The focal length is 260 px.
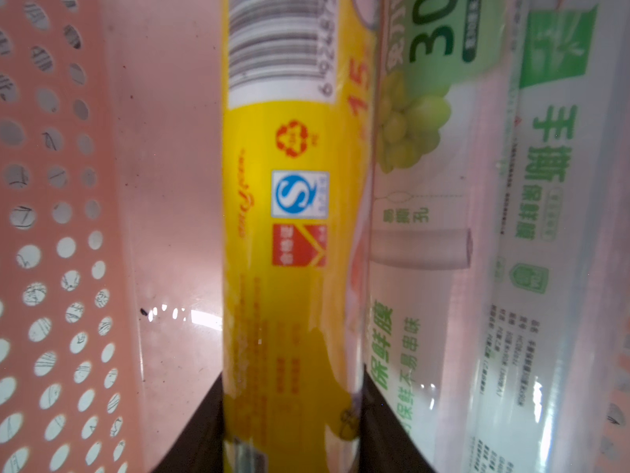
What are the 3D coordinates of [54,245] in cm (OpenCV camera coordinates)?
(-11.4, 0.4, 10.6)

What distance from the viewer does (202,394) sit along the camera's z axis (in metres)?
0.17

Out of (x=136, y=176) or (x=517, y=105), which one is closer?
(x=517, y=105)

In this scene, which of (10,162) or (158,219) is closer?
(10,162)

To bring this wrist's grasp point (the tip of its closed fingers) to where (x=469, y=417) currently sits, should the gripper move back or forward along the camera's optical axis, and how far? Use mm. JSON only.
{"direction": "forward", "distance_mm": 25}

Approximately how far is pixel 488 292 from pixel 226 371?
102 millimetres

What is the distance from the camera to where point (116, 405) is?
0.15 m

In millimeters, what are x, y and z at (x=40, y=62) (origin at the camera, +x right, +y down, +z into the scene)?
(-112, -66, 97)

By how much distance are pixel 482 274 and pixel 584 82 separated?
0.214 ft

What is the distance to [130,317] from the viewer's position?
0.15 metres

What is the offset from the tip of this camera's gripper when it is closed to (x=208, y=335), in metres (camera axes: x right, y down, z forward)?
(-0.058, 0.008, 0.063)

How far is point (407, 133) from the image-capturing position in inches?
3.89

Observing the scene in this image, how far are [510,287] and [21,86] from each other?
0.20 m

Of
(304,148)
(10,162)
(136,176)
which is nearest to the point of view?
(304,148)

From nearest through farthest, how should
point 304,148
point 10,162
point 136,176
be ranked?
point 304,148 < point 10,162 < point 136,176

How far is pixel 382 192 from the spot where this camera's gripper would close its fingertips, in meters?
0.07

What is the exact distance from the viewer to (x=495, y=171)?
0.10 metres

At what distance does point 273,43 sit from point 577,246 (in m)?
0.12

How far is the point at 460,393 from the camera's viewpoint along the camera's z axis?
0.11 metres

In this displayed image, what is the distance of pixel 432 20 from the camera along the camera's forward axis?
90mm

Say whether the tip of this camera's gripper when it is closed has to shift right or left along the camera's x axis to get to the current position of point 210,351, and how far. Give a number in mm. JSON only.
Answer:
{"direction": "left", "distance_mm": 57}

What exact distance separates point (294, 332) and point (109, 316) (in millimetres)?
136

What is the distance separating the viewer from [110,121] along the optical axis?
133 millimetres

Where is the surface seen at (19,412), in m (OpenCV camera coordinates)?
(-0.117, 0.065, 0.096)

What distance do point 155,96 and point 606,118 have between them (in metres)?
0.19

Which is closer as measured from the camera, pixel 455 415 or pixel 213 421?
pixel 213 421

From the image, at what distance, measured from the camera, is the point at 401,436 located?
2.71 inches
